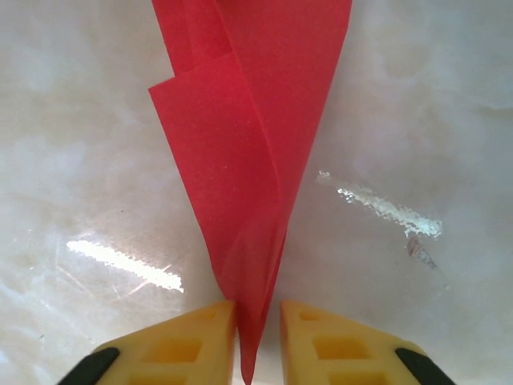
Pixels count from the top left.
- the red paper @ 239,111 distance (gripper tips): 2.3 inches
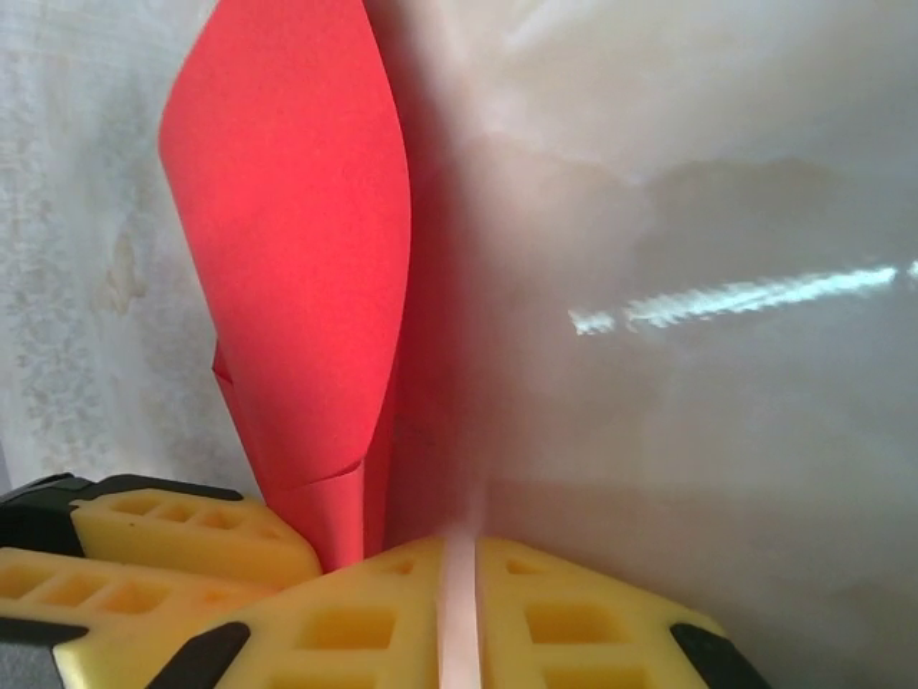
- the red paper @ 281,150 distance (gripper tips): 3.3 inches
